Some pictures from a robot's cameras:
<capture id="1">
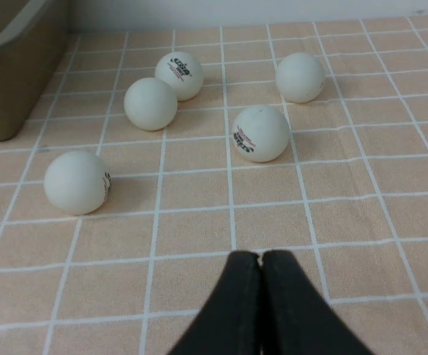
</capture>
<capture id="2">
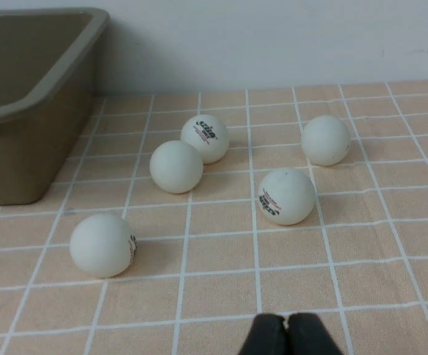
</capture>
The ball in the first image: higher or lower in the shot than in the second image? higher
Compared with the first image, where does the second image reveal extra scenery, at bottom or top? top
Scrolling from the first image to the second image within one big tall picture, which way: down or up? up
